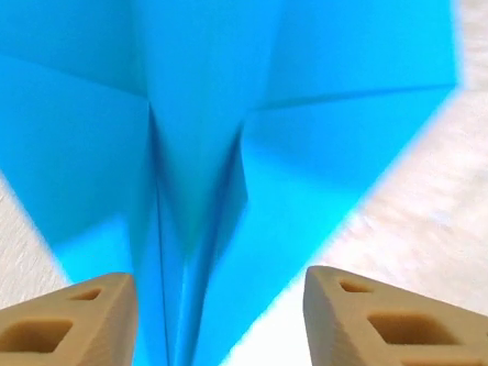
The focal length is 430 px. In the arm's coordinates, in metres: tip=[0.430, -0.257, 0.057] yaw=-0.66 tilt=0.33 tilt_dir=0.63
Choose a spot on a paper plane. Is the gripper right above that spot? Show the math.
Paper plane: at (186, 68)
Where the gripper would land: (209, 247)
Offset right in the picture ≈ -0.005 m
Offset up in the picture ≈ 0.048 m
Picture right, in the arm's axes = (cos(yaw), sin(yaw)) = (cos(-0.66), sin(-0.66)) = (0.790, -0.613)
Picture up, in the arm's axes = (-sin(yaw), cos(yaw)) = (0.613, 0.790)
Move = offset right × picture right + offset up × picture up = -0.005 × (0.790, -0.613) + 0.048 × (0.613, 0.790) = (0.025, 0.041) m
Goal = tip + move = (0.430, -0.257) + (0.025, 0.041) = (0.455, -0.216) m
Length of the move = √(0.025² + 0.041²) = 0.048 m
Lined up (within 0.02 m)? 0.048 ≥ 0.02, so no
